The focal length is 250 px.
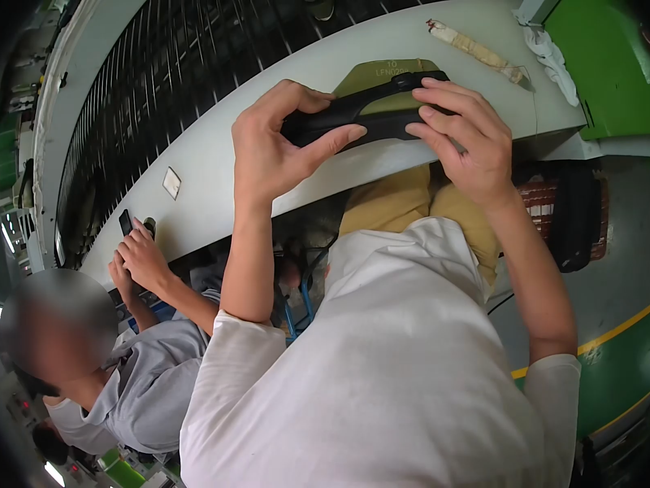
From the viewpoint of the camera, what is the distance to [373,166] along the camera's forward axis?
0.323m

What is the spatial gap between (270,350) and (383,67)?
0.397m

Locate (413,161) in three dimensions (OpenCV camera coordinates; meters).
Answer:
(0.118, -0.111, 0.305)

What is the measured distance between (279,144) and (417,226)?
1.033 feet

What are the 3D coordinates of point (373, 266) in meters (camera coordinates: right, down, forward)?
(0.077, 0.035, 0.388)

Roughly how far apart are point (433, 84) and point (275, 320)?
0.679 metres

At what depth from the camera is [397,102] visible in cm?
22.0

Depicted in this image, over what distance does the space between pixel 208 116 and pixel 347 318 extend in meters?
0.419

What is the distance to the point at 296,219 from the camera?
3.539ft

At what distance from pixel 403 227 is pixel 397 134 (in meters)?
0.219

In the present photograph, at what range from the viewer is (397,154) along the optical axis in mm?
304

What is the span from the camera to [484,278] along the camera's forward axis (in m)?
0.413

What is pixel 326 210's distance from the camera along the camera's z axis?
3.749ft

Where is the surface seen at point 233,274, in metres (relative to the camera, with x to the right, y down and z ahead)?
(-0.122, 0.040, 0.315)

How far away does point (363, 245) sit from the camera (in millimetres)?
437

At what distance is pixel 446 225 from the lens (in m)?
0.428

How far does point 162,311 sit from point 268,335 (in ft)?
3.403

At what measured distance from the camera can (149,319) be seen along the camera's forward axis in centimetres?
58.5
